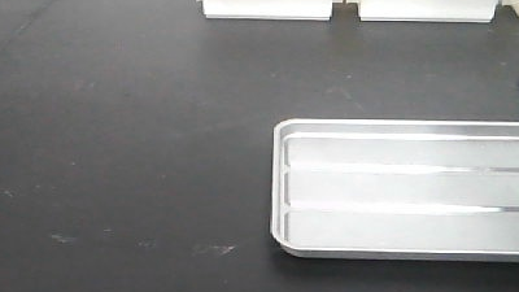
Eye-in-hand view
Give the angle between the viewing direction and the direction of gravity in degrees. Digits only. 60
